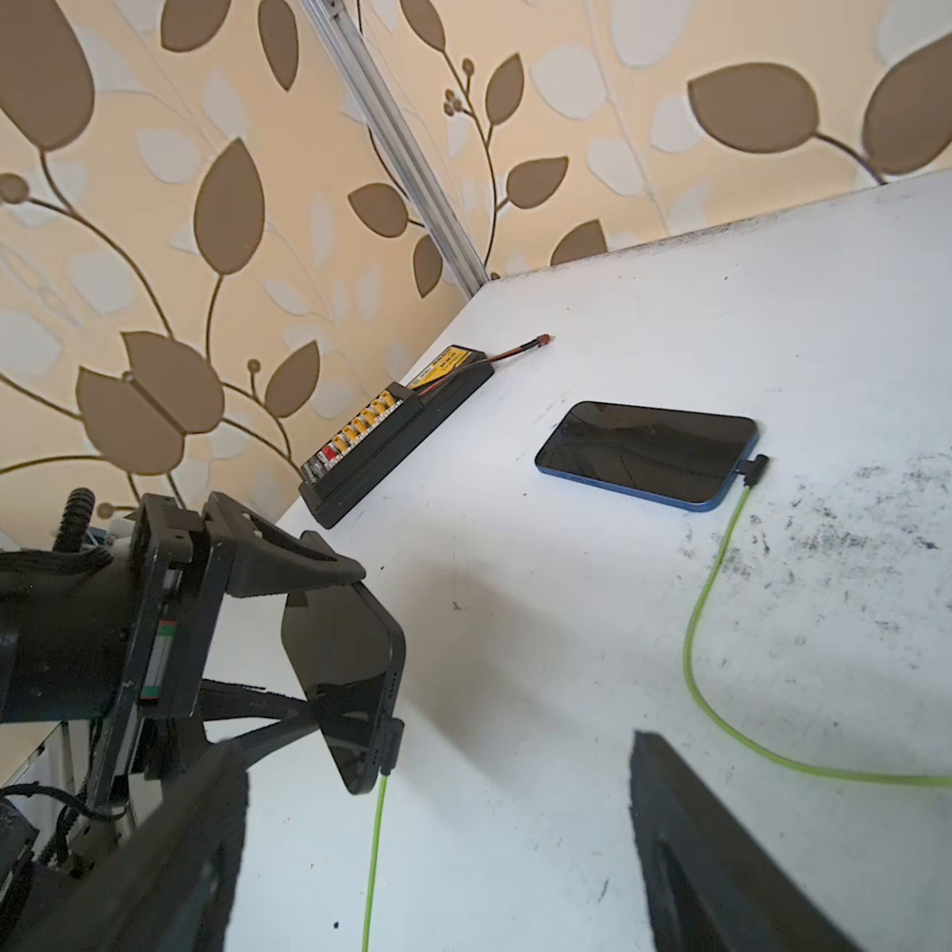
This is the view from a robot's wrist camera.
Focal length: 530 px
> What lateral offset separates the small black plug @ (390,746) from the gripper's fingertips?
Left: 1.7 centimetres
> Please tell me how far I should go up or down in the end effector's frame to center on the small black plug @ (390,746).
Down: 11.3 centimetres
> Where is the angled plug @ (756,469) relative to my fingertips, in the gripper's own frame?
Right: 19.3 centimetres, then down: 5.5 centimetres, then forward: 22.2 centimetres
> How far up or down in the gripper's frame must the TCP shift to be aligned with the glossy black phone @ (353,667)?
Down: 10.0 centimetres
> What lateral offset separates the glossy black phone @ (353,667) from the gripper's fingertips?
Left: 3.5 centimetres
